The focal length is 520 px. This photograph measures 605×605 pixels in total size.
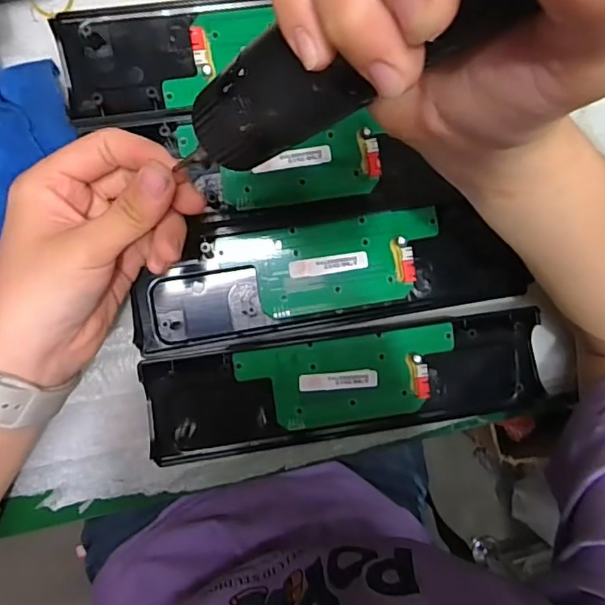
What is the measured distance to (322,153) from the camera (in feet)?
1.052

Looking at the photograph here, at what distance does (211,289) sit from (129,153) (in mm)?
106

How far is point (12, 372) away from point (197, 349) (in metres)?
0.108

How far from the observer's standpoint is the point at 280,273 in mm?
319

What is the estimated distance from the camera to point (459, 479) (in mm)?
1154

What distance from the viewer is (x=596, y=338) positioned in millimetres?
286

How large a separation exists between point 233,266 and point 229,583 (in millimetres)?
199

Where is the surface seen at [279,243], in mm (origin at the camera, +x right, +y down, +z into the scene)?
(-14, -36, 321)

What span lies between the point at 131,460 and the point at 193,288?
4.46 inches

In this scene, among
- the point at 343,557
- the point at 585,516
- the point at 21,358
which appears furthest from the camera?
the point at 343,557

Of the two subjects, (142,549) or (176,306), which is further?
(142,549)

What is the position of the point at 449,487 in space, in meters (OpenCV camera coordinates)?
(0.326, 0.410, 1.160)

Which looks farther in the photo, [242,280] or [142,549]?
[142,549]

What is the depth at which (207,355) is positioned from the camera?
31.6 centimetres

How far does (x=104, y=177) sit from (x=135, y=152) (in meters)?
0.029

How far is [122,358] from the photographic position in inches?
12.58

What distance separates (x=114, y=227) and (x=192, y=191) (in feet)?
0.126

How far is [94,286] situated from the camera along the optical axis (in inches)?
9.26

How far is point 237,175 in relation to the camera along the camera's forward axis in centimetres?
31.5

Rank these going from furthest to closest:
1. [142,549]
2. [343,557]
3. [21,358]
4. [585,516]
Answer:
[142,549], [343,557], [585,516], [21,358]

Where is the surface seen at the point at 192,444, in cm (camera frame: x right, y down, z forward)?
(-6.7, 8.7, 32.2)

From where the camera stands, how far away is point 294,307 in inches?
12.69

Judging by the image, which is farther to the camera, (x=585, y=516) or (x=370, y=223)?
(x=370, y=223)
